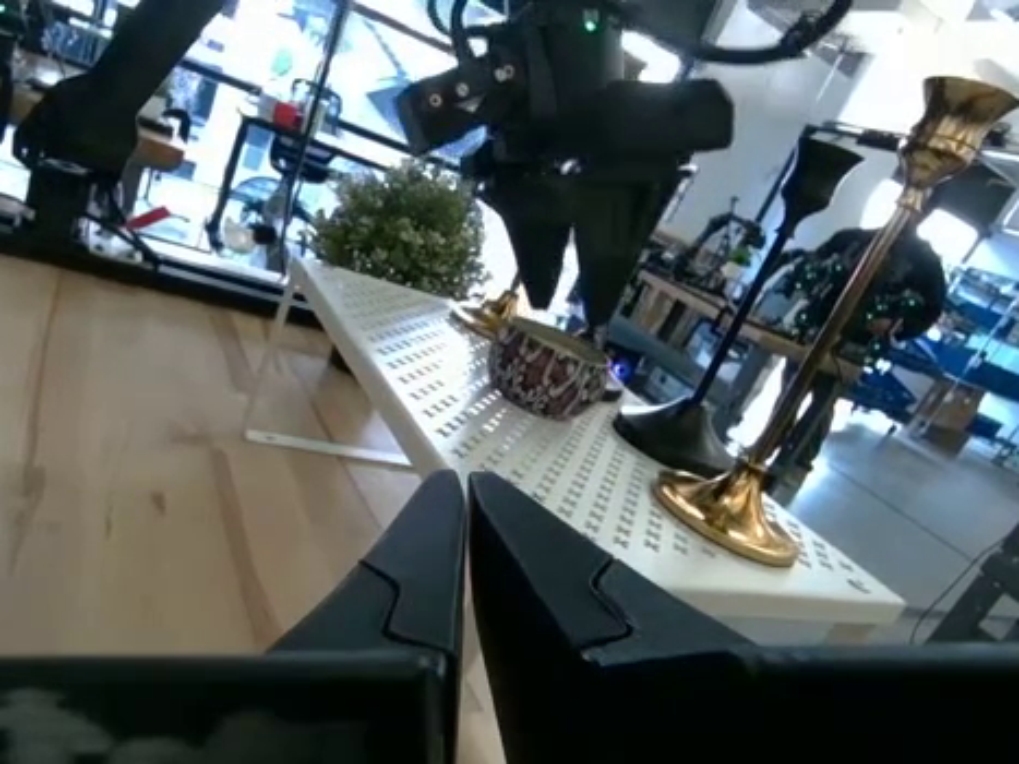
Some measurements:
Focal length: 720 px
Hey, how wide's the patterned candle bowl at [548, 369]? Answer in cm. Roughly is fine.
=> Something like 4cm.
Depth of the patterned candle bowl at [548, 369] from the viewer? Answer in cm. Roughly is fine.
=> 34cm.
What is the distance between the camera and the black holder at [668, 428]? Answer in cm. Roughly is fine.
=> About 37cm from the camera.
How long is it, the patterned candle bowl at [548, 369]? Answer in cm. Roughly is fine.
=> It's about 6cm long.
